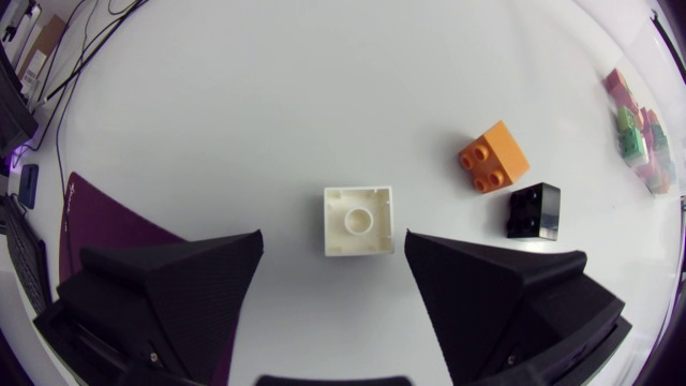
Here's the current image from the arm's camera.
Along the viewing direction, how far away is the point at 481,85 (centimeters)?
14.8
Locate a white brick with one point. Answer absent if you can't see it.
359,219
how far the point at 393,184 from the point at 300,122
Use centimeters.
6.7
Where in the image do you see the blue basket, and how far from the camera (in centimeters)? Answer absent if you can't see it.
absent
